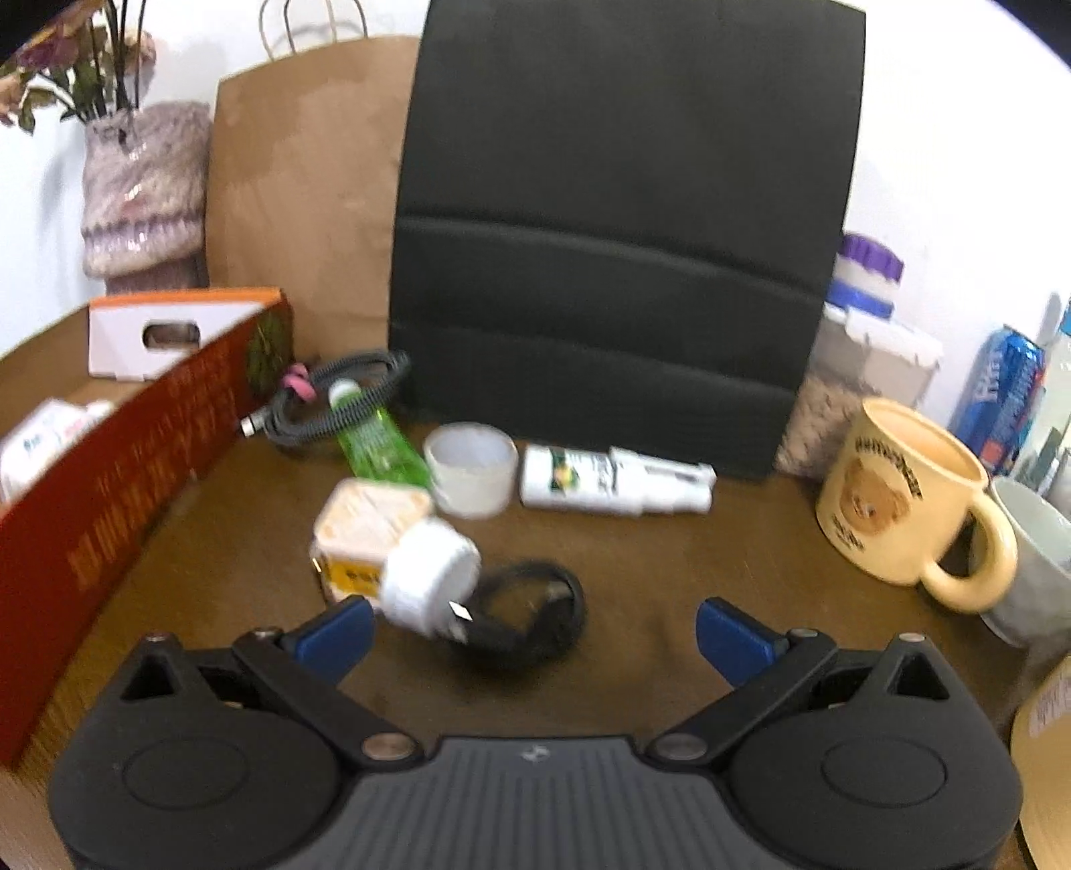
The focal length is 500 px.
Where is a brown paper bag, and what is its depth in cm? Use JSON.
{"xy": [310, 128], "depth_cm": 27.1}
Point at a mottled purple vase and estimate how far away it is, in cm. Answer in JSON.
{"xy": [165, 231], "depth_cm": 29.4}
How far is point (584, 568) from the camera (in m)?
0.227
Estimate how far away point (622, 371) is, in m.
0.288
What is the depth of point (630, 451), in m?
0.312
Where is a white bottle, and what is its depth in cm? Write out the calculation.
Pixel: (619, 481)
Edges: (615, 513), (621, 449)
Size in pixels = √((621 − 615)² + (513 − 449)²) = 64 px
Real size ≈ 3.3 cm
Depth = focal length × real size ÷ size in pixels = 500 × 3.3 ÷ 64 = 25.8 cm
